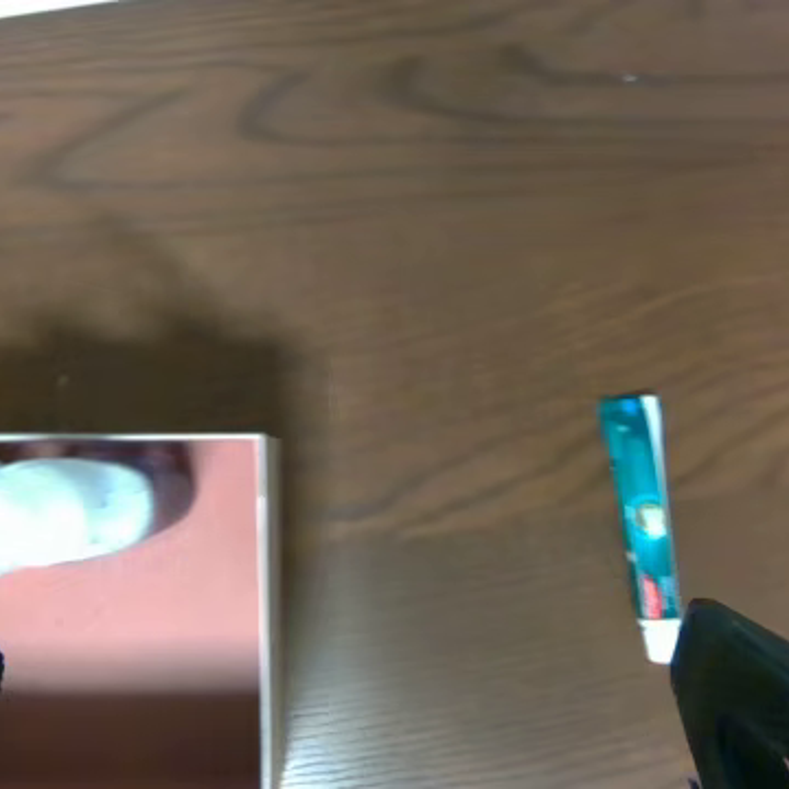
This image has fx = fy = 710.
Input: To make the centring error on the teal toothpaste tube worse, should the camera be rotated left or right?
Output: left
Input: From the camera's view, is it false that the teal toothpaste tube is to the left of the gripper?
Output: yes
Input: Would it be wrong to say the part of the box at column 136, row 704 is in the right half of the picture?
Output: yes
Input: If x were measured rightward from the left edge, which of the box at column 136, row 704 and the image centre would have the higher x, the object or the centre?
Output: the centre
